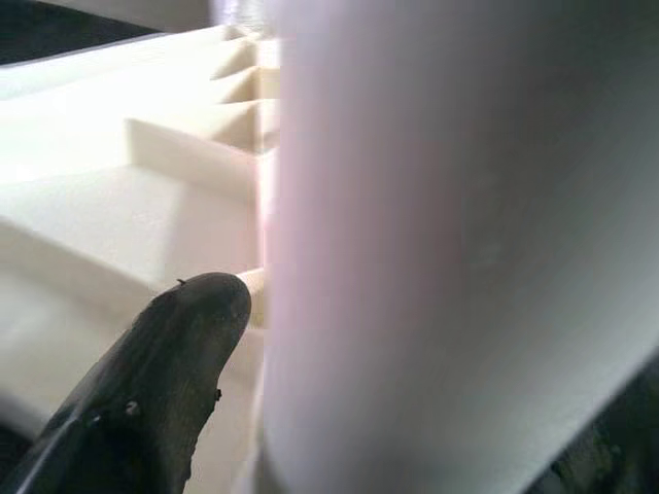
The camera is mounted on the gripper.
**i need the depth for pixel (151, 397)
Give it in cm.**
It's 6 centimetres away.

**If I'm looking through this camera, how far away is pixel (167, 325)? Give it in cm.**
7 centimetres or so.

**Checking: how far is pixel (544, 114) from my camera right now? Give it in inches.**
3 inches, roughly.

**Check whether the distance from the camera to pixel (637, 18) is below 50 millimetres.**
no

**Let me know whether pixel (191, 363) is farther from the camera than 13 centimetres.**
no

